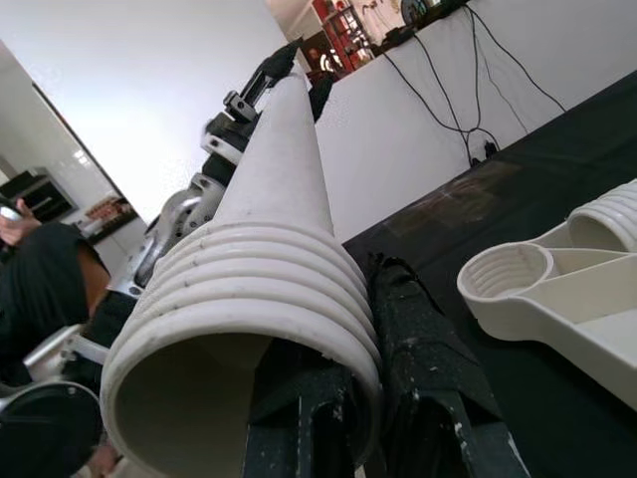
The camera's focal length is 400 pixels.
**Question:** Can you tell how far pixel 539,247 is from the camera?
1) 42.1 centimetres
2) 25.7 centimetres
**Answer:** 2

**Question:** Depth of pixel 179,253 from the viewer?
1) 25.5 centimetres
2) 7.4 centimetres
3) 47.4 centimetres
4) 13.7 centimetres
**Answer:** 2

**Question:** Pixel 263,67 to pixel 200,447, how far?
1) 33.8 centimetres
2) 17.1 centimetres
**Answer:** 1

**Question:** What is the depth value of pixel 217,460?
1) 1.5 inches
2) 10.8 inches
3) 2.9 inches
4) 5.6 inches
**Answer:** 3

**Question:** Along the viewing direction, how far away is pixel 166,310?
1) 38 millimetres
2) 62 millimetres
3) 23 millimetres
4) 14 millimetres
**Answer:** 2

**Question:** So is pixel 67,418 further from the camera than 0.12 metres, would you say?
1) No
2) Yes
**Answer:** 2

